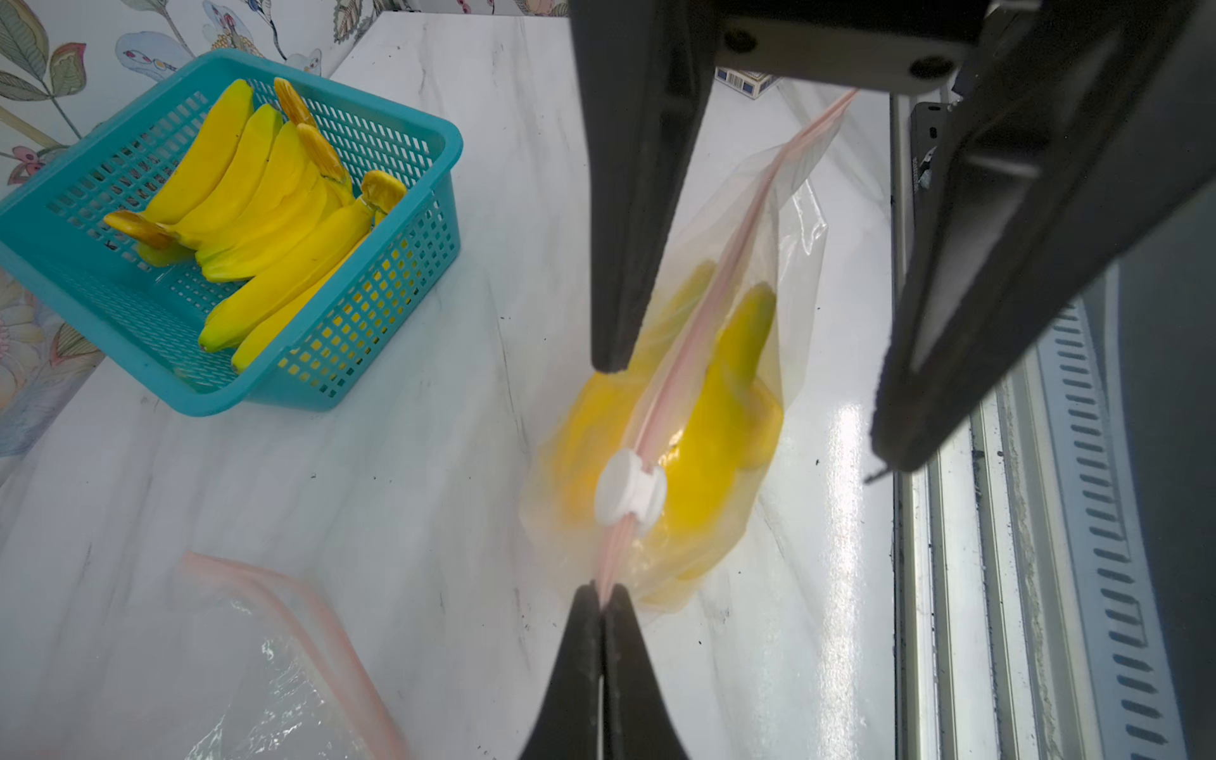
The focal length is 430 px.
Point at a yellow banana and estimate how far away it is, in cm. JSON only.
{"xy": [196, 178], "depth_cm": 40.8}
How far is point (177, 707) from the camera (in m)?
0.277
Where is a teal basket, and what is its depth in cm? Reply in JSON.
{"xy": [403, 267], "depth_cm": 34.7}
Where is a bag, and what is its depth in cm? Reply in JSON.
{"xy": [234, 676], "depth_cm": 28.1}
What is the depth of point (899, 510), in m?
0.285
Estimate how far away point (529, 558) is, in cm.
29.5
